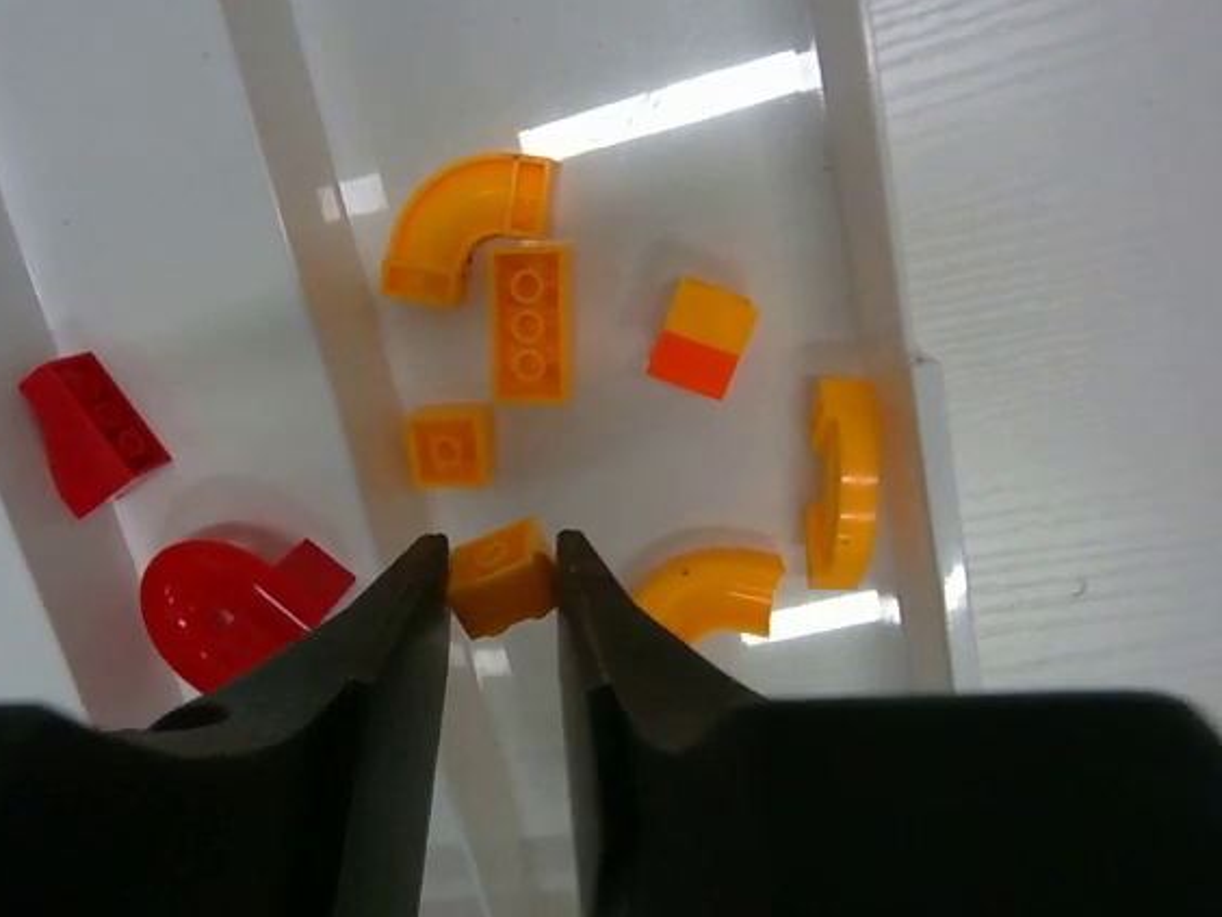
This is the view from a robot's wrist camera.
the long brick seen at [529, 319] breadth: 1.6 cm
the long brick seen at [529, 319] end-to-end length: 3.2 cm
the long brick seen at [529, 319] vs the small orange brick seen at [501, 582] closest: the small orange brick
width of the two-tone block seen at [703, 337]: 1.6 cm
viewer distance to the curved elbow seen at [464, 220]: 17.4 cm
viewer distance to the two-tone block seen at [703, 337]: 16.4 cm
